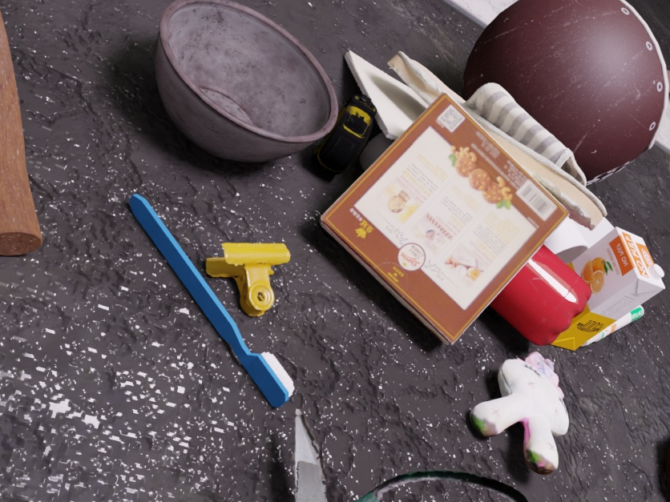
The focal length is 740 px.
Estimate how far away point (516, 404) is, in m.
0.579
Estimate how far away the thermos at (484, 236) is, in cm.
65.9
